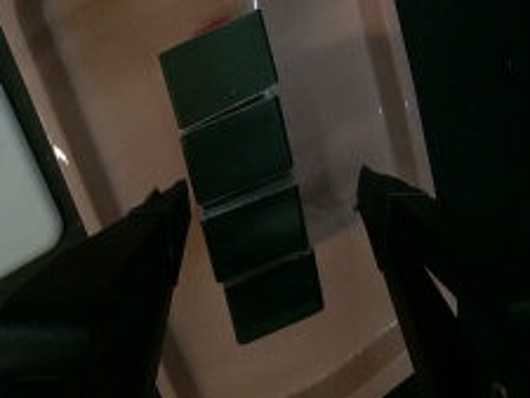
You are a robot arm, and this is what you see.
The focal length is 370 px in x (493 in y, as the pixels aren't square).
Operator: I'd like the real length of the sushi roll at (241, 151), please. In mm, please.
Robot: 35
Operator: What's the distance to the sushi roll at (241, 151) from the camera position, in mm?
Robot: 128
